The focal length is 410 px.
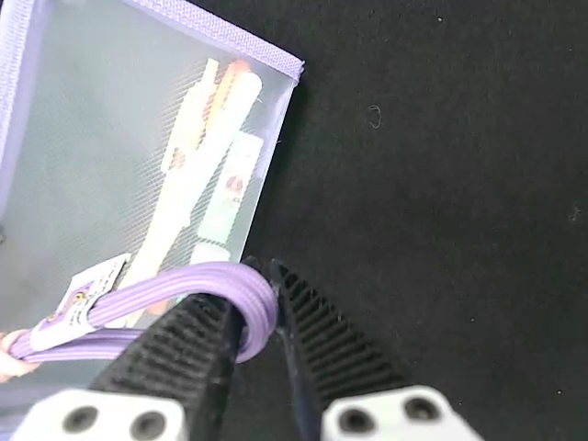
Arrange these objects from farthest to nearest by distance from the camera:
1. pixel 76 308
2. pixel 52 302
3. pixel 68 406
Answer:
pixel 52 302, pixel 76 308, pixel 68 406

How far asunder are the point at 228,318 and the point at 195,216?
0.12 metres

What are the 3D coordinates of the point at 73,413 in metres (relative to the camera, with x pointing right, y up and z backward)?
(-0.040, -0.034, -0.073)

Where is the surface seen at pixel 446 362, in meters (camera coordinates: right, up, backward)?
(0.090, -0.087, -0.257)

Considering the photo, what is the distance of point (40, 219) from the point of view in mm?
200

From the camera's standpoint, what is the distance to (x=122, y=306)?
0.12 meters

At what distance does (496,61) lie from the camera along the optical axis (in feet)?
0.78

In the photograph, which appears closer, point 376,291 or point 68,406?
point 68,406

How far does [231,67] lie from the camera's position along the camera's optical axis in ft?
0.69

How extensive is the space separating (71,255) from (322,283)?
0.13 meters

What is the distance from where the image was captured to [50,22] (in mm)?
196

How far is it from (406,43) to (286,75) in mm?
71

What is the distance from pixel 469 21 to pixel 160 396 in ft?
0.81

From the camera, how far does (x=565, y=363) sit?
0.866 feet

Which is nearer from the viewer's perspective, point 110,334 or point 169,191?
point 110,334

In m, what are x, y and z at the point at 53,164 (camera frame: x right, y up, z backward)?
(-0.119, 0.027, -0.199)

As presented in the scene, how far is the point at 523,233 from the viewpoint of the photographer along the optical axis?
0.823ft

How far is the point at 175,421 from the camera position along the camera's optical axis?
7.3cm

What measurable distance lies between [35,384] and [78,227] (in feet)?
0.30

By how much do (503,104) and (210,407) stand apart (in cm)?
23.2

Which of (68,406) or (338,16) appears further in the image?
(338,16)

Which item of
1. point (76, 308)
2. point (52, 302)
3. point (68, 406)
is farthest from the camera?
point (52, 302)

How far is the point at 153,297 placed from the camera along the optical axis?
117 millimetres
